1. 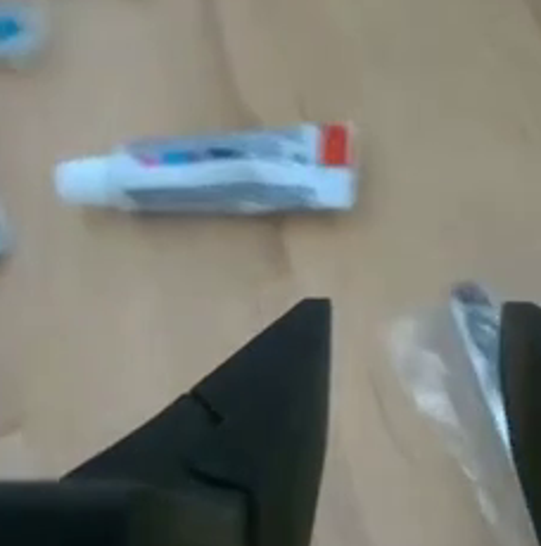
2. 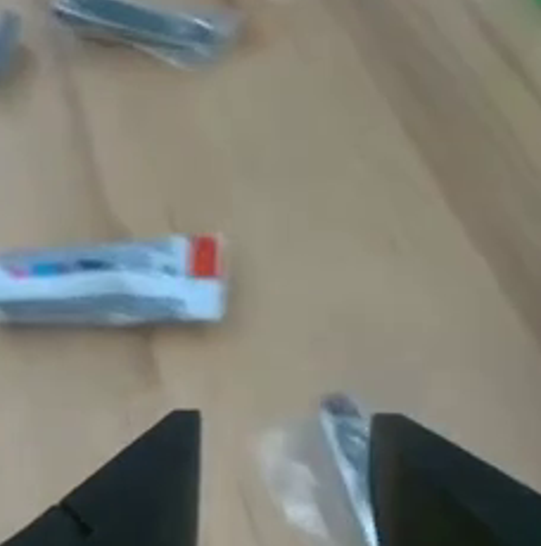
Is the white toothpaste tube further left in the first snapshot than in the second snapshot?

No.

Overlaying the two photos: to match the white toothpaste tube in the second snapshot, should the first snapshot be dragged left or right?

Left.

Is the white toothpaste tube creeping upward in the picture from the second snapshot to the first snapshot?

Yes.

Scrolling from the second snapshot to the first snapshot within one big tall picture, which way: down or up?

Down.

